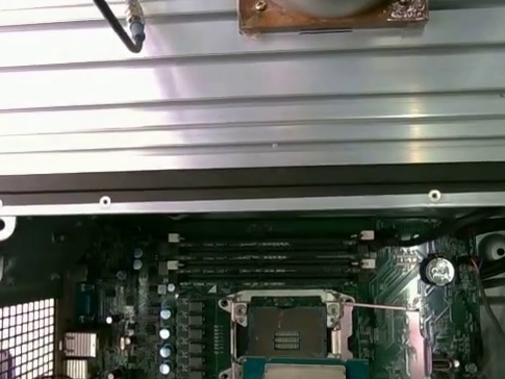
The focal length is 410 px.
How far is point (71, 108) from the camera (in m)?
0.34
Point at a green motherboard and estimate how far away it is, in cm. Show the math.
Position in the image: (161, 275)
Edge pixels: (70, 326), (481, 343)
Span in pixels = sqrt((481 - 70)**2 + (343 - 326)**2) = 411 px
Actual span ~ 30.2 cm
Depth = focal length * actual span / span in pixels = 410 * 30.2 / 411 = 30.1 cm
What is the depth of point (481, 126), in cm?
32.6
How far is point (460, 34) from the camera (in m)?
0.33
